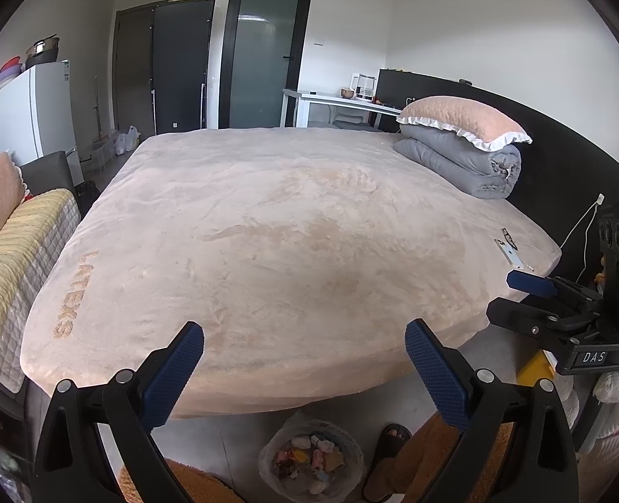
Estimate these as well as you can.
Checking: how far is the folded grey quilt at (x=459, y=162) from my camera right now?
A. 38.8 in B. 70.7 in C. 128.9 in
A
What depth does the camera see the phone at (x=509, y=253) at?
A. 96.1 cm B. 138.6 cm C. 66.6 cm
C
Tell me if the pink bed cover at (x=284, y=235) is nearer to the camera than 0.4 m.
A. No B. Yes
A
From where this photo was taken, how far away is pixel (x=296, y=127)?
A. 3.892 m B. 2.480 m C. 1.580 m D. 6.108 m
C
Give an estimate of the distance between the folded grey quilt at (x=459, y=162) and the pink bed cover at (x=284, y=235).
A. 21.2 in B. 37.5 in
B
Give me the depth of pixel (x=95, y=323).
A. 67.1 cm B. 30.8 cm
B
